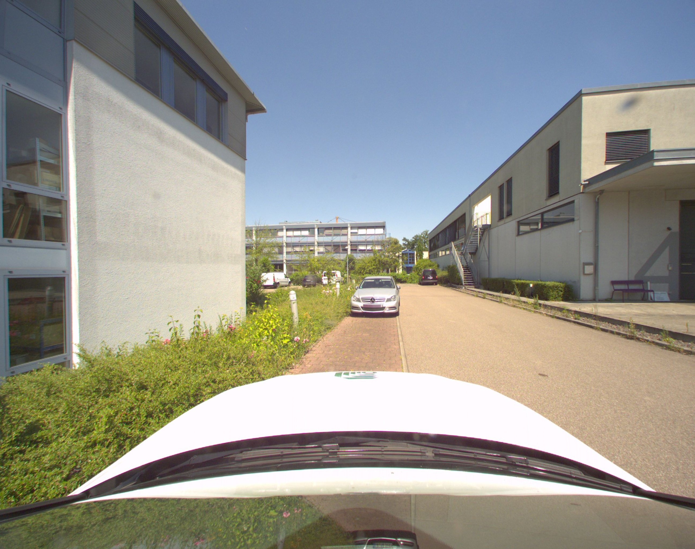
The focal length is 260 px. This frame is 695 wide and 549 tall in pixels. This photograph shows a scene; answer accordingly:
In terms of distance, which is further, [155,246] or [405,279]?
[405,279]

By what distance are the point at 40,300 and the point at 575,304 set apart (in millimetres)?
16216

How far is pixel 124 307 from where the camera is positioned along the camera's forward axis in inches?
244

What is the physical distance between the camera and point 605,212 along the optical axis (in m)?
11.3

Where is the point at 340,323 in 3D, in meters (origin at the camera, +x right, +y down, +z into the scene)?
(-0.37, 1.55, 8.14)

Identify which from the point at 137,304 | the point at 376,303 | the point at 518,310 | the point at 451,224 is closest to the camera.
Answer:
the point at 137,304

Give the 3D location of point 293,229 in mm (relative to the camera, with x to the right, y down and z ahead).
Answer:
(-10857, -7887, 47907)

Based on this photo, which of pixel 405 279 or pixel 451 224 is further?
pixel 451 224

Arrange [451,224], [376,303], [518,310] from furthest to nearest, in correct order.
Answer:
[451,224], [518,310], [376,303]

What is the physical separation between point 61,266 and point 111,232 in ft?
3.76

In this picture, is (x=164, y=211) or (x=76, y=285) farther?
(x=164, y=211)

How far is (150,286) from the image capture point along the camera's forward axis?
6.80m

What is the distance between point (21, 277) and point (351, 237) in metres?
42.4

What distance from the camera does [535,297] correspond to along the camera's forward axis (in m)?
13.0

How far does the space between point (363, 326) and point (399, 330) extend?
117cm

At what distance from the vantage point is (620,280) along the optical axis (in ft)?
36.8

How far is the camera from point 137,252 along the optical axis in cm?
651

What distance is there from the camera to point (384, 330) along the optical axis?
7.07 meters

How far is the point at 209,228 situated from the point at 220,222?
0.62 meters

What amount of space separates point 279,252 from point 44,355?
41808 mm

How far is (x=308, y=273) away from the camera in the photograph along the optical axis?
38467mm

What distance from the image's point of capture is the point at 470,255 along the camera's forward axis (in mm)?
23563

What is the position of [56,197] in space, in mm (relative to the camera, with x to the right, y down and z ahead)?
(-5759, -1457, 5067)
